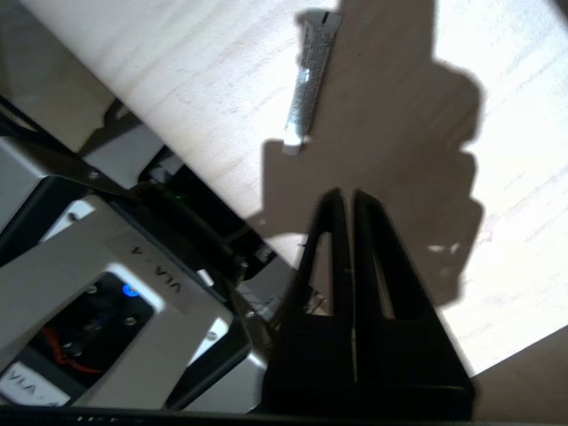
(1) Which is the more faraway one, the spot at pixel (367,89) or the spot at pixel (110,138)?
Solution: spot at pixel (110,138)
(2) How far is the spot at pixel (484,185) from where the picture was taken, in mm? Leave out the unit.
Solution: 208
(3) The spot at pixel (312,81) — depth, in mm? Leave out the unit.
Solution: 205
